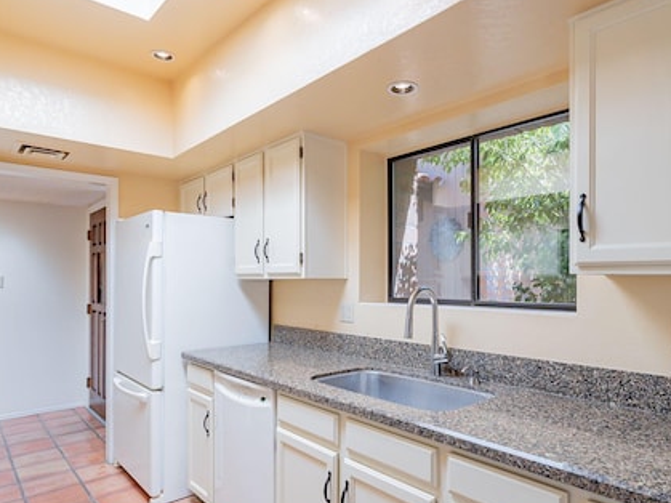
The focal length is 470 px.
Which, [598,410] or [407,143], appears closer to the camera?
[598,410]

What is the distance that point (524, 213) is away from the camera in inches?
80.1

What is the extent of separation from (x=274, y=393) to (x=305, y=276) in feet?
2.30

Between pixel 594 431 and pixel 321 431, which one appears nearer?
pixel 594 431

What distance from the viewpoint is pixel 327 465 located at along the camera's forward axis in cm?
169

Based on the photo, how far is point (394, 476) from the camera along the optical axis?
1448 mm

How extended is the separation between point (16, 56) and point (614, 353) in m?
3.03

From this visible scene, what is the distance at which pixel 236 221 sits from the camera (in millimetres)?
2968

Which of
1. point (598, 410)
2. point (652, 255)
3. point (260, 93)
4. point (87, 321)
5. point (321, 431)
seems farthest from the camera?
point (87, 321)

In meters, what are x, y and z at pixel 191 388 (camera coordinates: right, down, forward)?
(-0.80, 0.77, 2.67)

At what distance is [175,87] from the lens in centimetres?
301

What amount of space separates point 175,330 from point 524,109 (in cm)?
212

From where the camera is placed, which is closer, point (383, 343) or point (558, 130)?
point (558, 130)

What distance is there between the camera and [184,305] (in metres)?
2.75

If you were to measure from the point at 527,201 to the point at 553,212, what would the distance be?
0.44 feet

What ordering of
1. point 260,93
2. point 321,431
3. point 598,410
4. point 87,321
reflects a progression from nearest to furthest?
point 598,410
point 321,431
point 260,93
point 87,321

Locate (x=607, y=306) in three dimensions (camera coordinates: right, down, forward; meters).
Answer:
(0.93, 0.19, 1.54)

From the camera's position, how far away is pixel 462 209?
91.9 inches

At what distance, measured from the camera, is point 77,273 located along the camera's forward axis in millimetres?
4729

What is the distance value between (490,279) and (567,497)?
1.21 m

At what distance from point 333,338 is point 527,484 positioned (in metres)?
1.64

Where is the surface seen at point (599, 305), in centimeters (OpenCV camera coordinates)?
(92, 19, 156)

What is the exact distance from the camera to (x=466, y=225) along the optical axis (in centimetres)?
229
